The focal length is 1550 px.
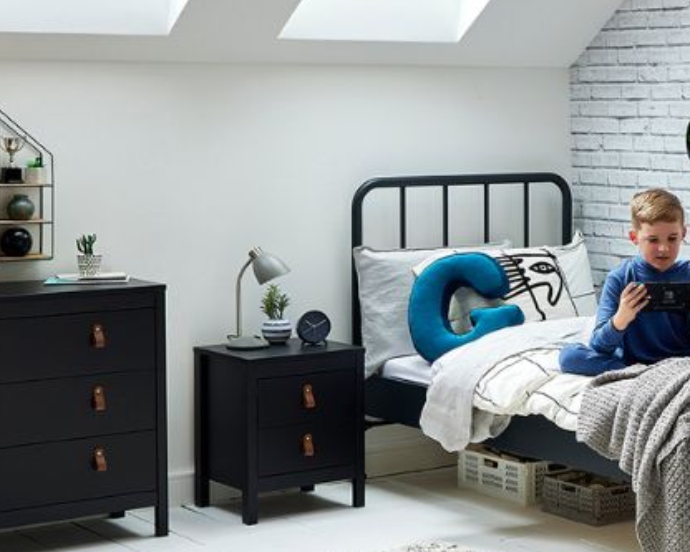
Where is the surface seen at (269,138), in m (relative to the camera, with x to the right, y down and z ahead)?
(-0.24, -0.44, 4.99)

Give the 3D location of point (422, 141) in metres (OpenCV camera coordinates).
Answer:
(0.27, -0.46, 5.32)

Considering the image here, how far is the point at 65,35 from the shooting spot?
4.46 metres

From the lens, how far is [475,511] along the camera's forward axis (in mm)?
4780

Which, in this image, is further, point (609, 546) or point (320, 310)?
point (320, 310)

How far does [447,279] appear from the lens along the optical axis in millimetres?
4868

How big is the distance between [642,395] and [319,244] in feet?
5.16

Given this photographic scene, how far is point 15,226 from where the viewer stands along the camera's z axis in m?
4.54

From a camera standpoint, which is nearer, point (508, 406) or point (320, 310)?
point (508, 406)

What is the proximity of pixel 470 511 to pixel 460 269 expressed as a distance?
751 millimetres

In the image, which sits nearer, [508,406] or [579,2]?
[508,406]

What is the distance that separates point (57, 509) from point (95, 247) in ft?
2.74

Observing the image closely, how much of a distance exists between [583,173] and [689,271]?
147 cm

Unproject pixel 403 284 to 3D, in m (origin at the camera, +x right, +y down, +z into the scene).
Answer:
(0.19, 0.03, 5.00)

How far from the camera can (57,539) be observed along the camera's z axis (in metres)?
4.46

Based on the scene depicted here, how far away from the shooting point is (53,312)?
425 cm

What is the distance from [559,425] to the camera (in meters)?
4.14

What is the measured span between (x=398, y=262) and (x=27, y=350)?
52.9 inches

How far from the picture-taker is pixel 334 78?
5112mm

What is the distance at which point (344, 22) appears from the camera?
16.3ft

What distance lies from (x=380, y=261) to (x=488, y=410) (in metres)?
0.83
